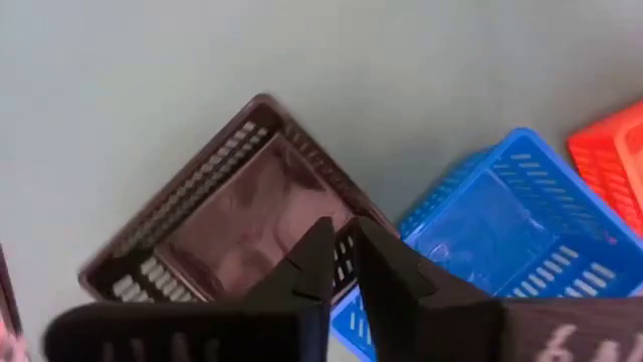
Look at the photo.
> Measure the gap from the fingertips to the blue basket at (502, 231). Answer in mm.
173 mm
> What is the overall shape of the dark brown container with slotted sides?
rectangular
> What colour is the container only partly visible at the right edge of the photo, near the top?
red-orange
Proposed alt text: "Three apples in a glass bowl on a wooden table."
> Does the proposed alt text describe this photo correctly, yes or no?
No
